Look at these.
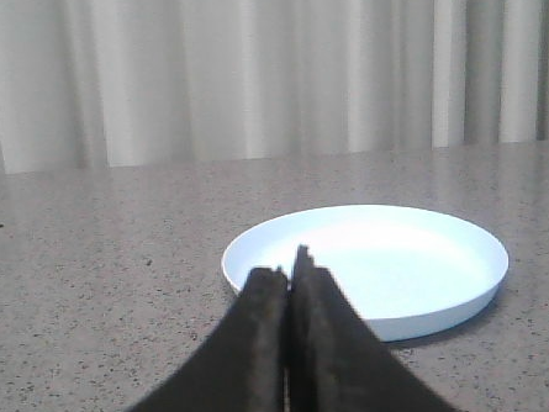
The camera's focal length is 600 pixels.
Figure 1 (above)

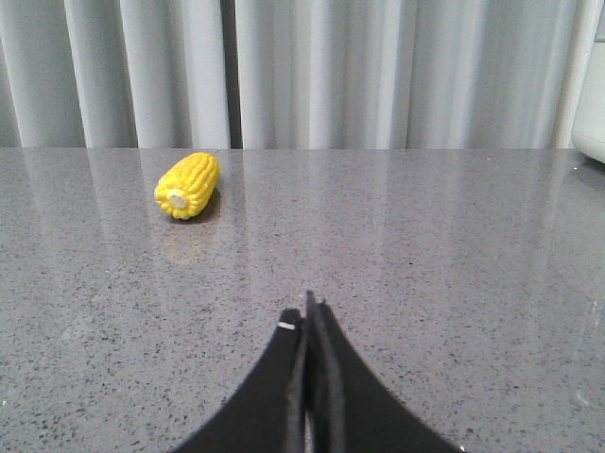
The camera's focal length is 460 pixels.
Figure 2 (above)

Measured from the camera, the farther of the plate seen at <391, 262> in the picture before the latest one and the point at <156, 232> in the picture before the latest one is the point at <156, 232> in the picture before the latest one.
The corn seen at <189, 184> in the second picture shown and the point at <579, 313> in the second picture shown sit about 34 centimeters from each other.
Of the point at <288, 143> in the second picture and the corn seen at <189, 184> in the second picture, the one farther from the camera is the point at <288, 143> in the second picture.
